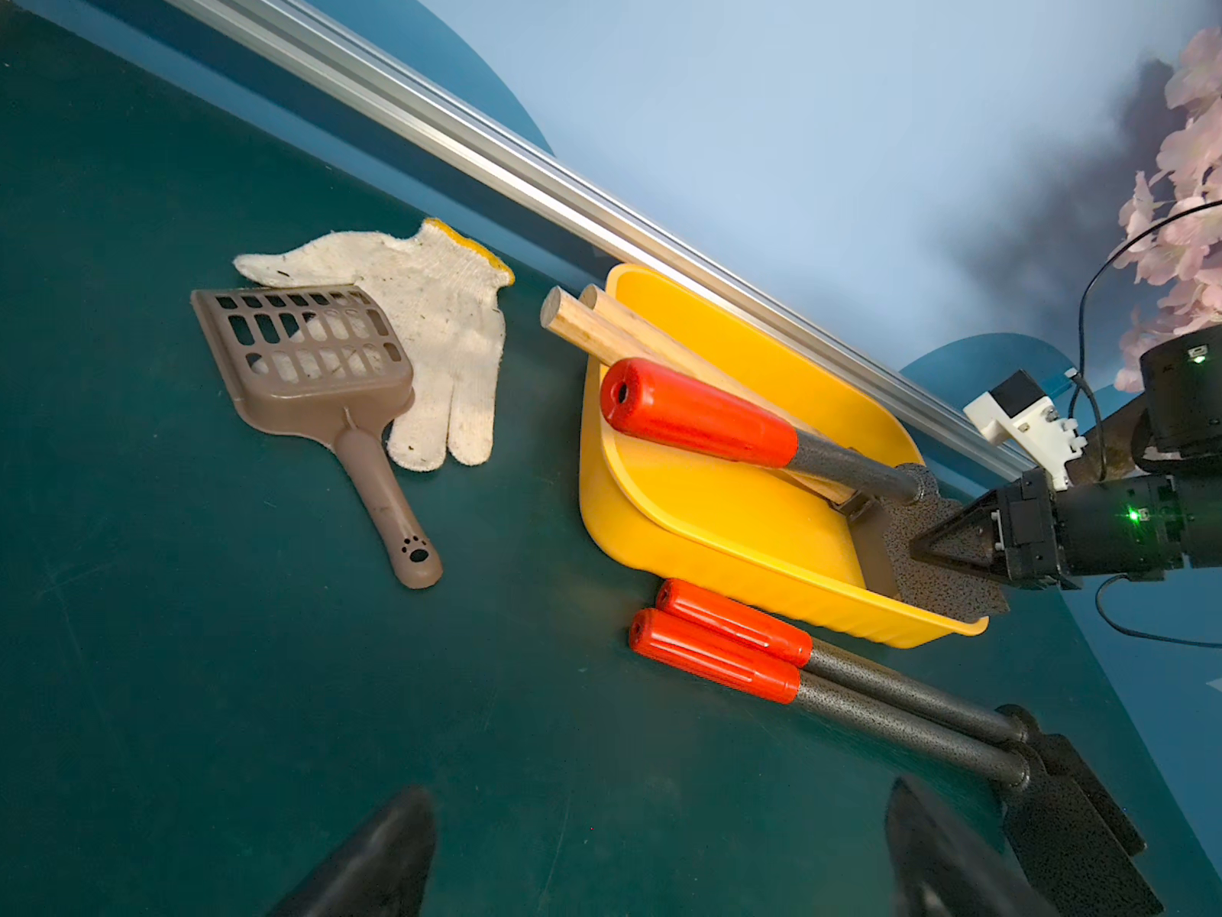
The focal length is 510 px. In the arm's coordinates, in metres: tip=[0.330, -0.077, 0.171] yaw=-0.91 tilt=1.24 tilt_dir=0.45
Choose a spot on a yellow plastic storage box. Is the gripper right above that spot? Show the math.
Yellow plastic storage box: at (787, 533)
Going straight down, the gripper lands at: (447, 886)
Offset right in the image ≈ 0.217 m
Offset up in the image ≈ 0.237 m
Image right, in the arm's axes = (cos(yaw), sin(yaw)) = (cos(-0.91), sin(-0.91)) = (0.614, -0.790)
Image up, in the arm's axes = (-sin(yaw), cos(yaw)) = (0.790, 0.614)
Move = offset right × image right + offset up × image up = 0.217 × (0.614, -0.790) + 0.237 × (0.790, 0.614) = (0.320, -0.026) m
Target = tip + move = (0.330, -0.077) + (0.320, -0.026) = (0.650, -0.103) m
Distance to move = √(0.320² + (-0.026)²) = 0.321 m
Lined up (within 0.02 m)? 0.321 ≥ 0.02, so no
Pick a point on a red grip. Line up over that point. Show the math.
Red grip: at (660, 406)
Going straight down, the gripper lands at: (447, 886)
Offset right in the image ≈ 0.035 m
Offset up in the image ≈ 0.180 m
Image right, in the arm's axes = (cos(yaw), sin(yaw)) = (cos(-0.91), sin(-0.91)) = (0.614, -0.790)
Image up, in the arm's axes = (-sin(yaw), cos(yaw)) = (0.790, 0.614)
Move = offset right × image right + offset up × image up = 0.035 × (0.614, -0.790) + 0.180 × (0.790, 0.614) = (0.164, 0.083) m
Target = tip + move = (0.330, -0.077) + (0.164, 0.083) = (0.494, 0.006) m
Distance to move = √(0.164² + 0.083²) = 0.184 m
Lined up before the move (within 0.02 m)? 0.184 ≥ 0.02, so no
